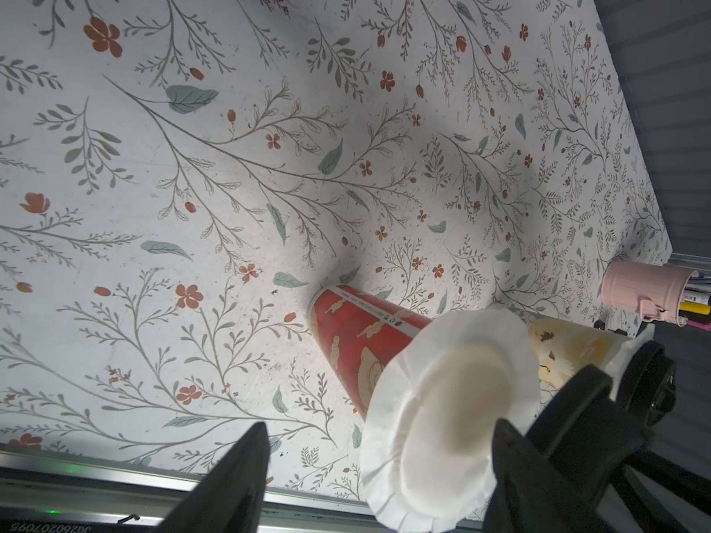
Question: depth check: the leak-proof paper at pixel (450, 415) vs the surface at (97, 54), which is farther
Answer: the surface at (97, 54)

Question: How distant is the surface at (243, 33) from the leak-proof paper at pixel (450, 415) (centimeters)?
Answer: 27.8 cm

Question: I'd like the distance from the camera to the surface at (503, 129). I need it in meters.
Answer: 0.364 m

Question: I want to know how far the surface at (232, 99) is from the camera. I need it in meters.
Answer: 0.234 m

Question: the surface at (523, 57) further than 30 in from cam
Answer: no

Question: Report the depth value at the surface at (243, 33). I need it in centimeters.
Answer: 22.9 cm

